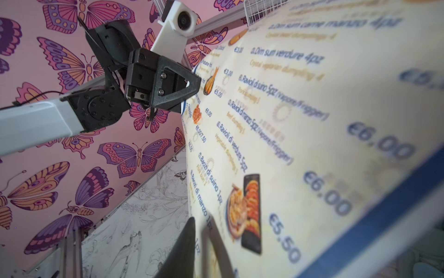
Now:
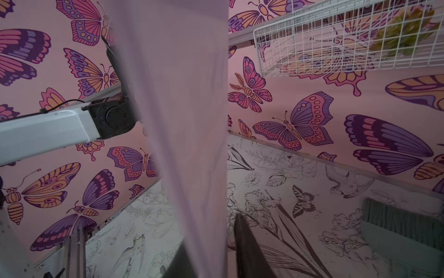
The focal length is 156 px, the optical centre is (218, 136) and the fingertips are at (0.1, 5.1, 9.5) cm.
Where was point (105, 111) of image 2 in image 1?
[87, 101]
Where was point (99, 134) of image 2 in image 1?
[82, 126]
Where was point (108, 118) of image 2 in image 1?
[91, 109]
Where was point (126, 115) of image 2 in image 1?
[111, 106]
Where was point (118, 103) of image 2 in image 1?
[101, 92]
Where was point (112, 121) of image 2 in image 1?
[96, 111]
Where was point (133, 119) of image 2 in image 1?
[119, 110]
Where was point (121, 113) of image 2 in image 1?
[106, 103]
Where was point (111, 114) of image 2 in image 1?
[94, 104]
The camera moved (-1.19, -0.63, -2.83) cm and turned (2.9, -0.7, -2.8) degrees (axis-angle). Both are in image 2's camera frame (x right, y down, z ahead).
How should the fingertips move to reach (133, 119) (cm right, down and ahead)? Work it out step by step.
Match in image 1: (119, 110)
Lens distortion: small
With the camera's turn undone = (119, 110) rotated by (-2.9, 0.7, 2.8) degrees = (124, 114)
Shift in x = 124 - 133 = -9 px, too small to triangulate
Depth by eye ~ 28.4 cm
Right of the camera ~ -15.4 cm
Down from the camera ~ -2.8 cm
From the fingertips = (right, down, depth) - fingertips = (-15.4, -2.8, 28.4) - (0.1, 5.1, 9.5) = (-15.5, -7.9, 18.9) cm
Is that point where the fingertips would close? no
